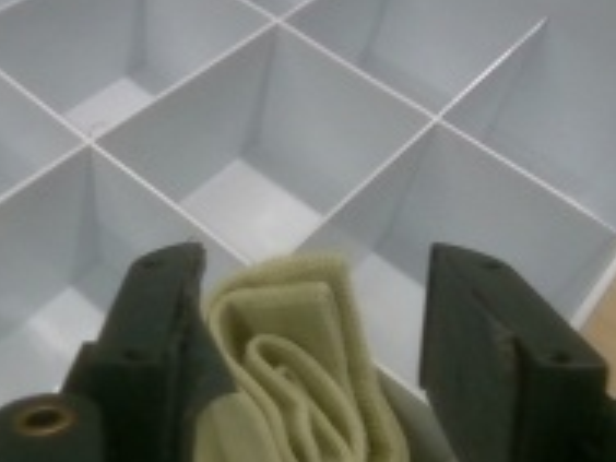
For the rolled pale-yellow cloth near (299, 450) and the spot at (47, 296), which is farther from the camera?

The spot at (47, 296)

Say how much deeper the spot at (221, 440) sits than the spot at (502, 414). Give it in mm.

Approx. 64 millimetres

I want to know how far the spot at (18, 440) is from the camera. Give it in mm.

Approx. 62 millimetres

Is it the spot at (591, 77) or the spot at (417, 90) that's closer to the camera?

The spot at (591, 77)

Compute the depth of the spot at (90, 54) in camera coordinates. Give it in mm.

Approx. 260 millimetres

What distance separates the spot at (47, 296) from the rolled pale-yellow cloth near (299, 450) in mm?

Approx. 110 millimetres

